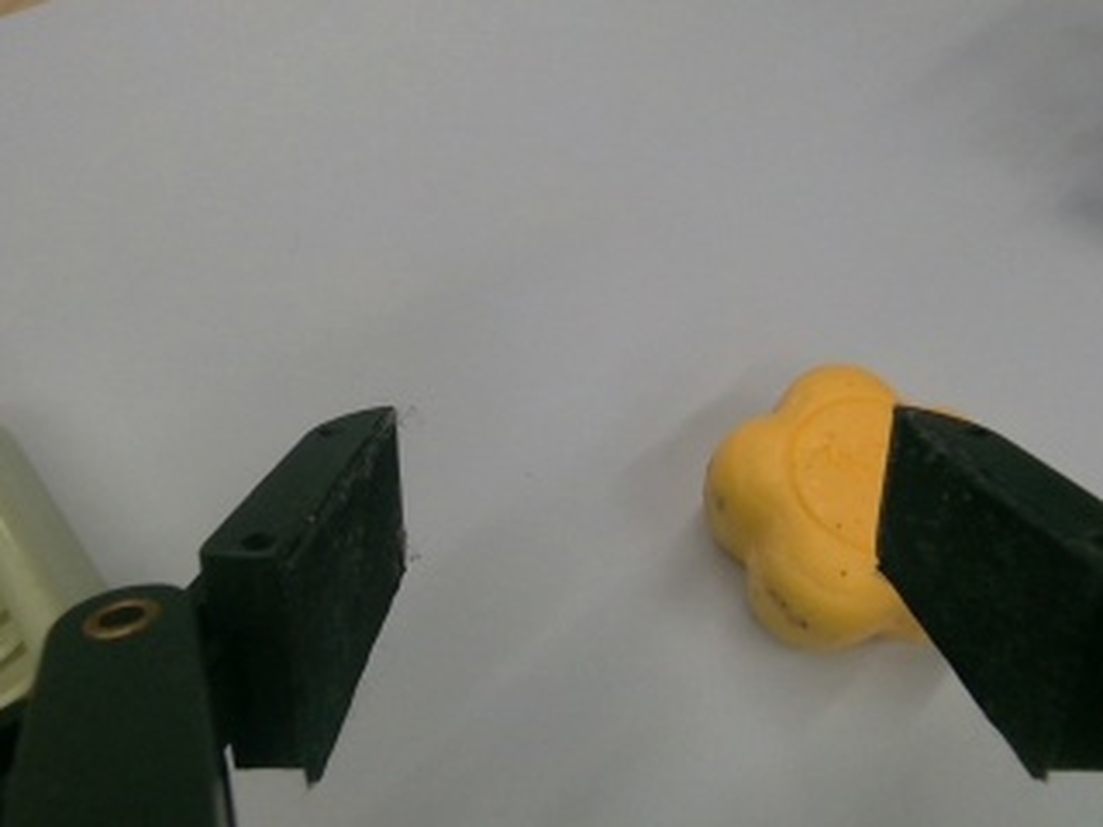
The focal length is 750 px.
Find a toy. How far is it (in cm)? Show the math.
Position in the image: (797, 508)
Edges: (793, 384), (823, 647)
Apparent span = √((823 − 793)² + (647 − 384)²) = 265 px
True span ≈ 5.9 cm
Distance = focal length × true span / apparent span = 750 × 5.9 / 265 = 16.7 cm
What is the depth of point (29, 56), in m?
0.294
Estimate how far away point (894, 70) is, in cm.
29.6
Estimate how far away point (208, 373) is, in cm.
21.3
